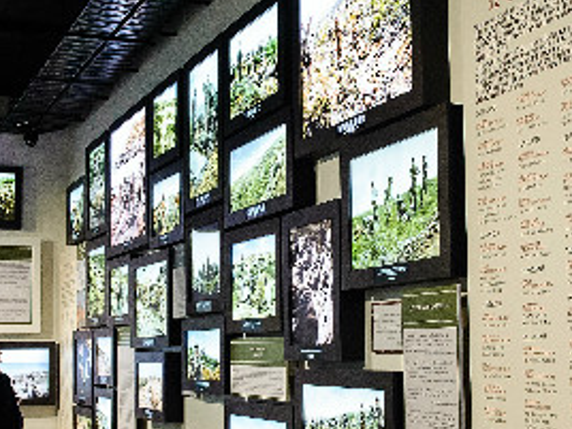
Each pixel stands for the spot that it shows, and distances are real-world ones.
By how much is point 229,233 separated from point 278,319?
85 cm

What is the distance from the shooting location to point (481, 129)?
3.66 m

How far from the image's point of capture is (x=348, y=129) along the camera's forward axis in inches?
177

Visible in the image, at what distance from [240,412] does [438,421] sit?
6.26 ft

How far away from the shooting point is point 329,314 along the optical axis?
4.59m

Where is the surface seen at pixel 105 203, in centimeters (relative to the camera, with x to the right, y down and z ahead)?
(-152, -9, 875)

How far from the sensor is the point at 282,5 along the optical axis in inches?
210

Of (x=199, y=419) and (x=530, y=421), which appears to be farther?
(x=199, y=419)

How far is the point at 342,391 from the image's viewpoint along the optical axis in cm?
452

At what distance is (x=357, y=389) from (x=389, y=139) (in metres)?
1.08

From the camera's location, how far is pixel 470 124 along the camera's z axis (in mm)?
3733

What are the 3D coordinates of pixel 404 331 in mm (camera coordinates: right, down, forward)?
(482, 477, 4125)

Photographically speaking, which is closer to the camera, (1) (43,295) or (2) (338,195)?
(2) (338,195)

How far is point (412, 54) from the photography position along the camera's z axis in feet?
13.3

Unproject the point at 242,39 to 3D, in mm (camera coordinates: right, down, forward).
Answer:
(-244, -984, 5871)

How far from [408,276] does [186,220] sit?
292cm

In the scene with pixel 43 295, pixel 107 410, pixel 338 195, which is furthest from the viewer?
pixel 43 295

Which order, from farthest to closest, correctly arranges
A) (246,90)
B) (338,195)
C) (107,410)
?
(107,410) > (246,90) > (338,195)

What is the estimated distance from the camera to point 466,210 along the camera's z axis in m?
3.81

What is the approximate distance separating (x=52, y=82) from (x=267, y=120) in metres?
3.76

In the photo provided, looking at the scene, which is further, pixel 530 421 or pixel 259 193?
pixel 259 193

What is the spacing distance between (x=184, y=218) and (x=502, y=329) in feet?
11.7

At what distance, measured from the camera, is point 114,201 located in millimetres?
8463
